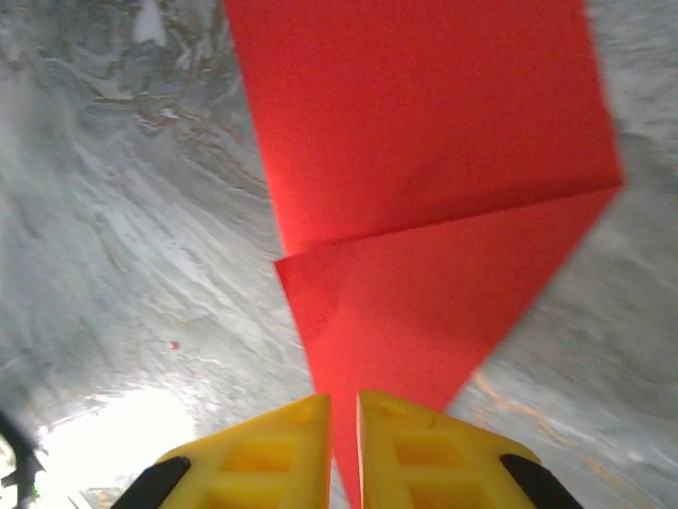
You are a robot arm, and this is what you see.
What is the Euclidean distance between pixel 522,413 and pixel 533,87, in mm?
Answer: 83
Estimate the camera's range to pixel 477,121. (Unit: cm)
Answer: 10.5
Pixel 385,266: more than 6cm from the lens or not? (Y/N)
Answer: Y
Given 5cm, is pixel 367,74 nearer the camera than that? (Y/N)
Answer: N
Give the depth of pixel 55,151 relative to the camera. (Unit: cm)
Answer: 22.9
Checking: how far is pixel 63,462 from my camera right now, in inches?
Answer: 11.4
